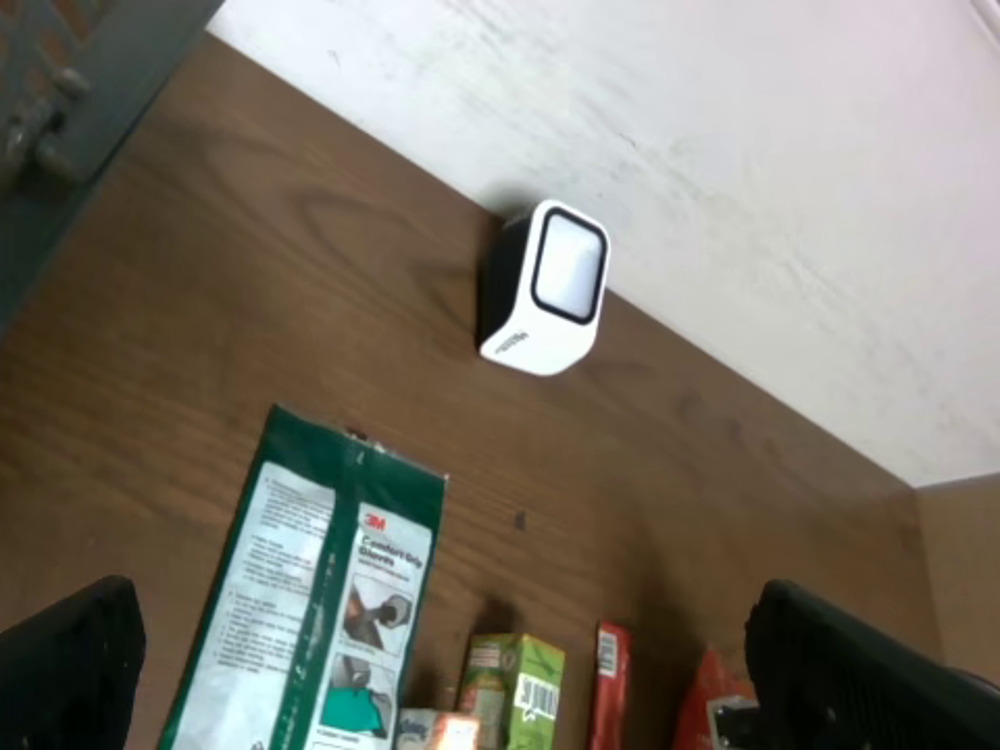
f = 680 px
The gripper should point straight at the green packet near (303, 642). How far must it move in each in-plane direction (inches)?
3.1in to the left / 9.3in down.

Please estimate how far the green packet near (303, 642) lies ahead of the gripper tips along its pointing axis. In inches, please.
About 8.3in.

